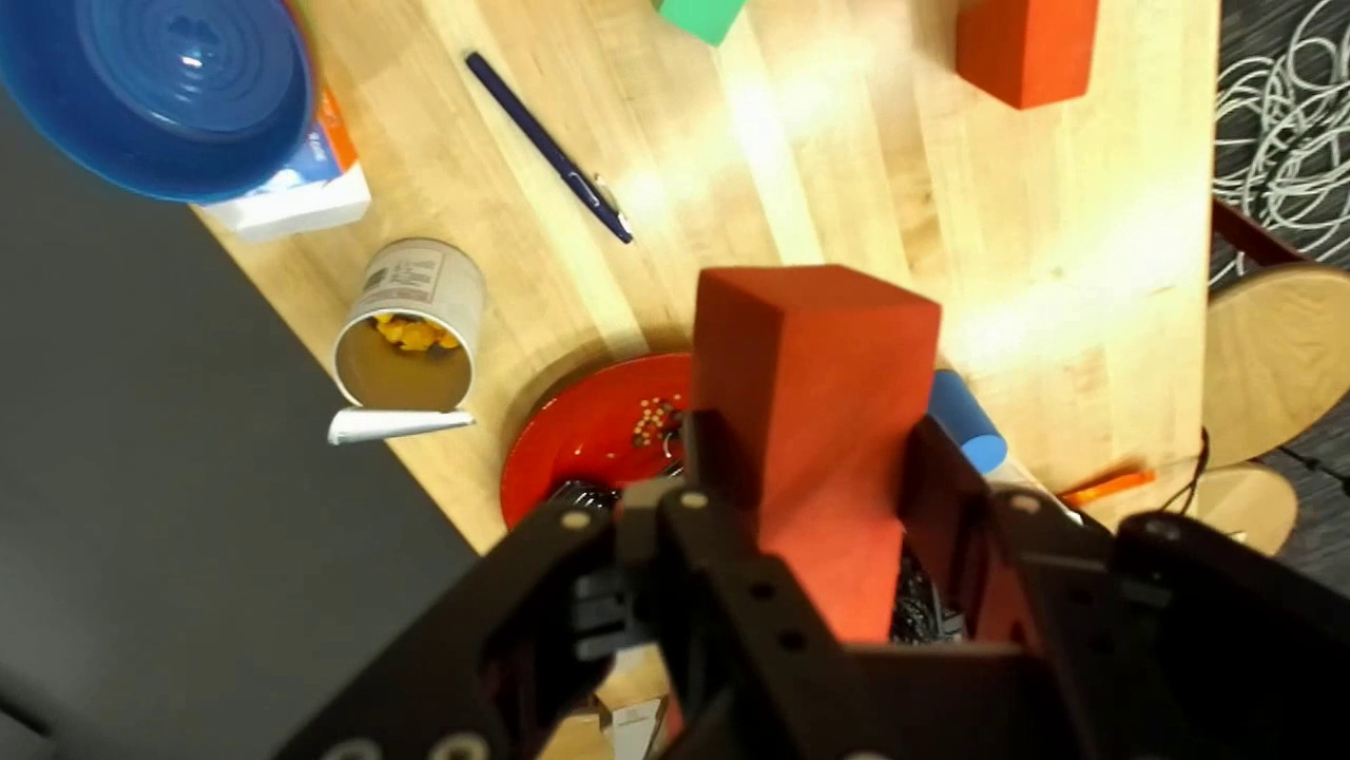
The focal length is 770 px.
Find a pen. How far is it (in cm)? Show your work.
Location: (544, 141)
Endpoints: (466, 55), (632, 239)
Span in pixels = √((632 - 466)² + (239 - 55)²) = 248 px
Physical span ≈ 13.9 cm
Distance = focal length × physical span / span in pixels = 770 × 13.9 / 248 = 43.2 cm
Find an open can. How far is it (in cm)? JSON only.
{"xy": [434, 284], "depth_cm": 43.6}
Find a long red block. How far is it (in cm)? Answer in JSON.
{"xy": [833, 360], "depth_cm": 14.5}
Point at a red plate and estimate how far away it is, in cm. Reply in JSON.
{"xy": [579, 428], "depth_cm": 55.9}
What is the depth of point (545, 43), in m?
0.422
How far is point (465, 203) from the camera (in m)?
0.467
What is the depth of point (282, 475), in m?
1.828
